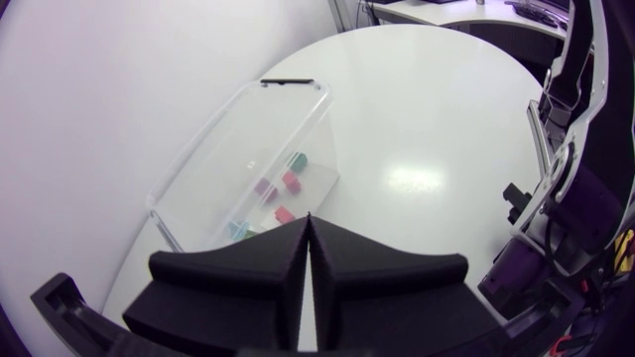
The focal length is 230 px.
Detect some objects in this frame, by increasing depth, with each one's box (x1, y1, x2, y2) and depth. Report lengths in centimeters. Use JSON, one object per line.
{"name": "purple block", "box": [255, 178, 278, 202], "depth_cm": 22.0}
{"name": "red block", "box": [283, 171, 301, 194], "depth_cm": 28.6}
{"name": "green block", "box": [290, 153, 308, 174], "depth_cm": 28.9}
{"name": "clear plastic box", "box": [147, 80, 338, 252], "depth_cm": 44.2}

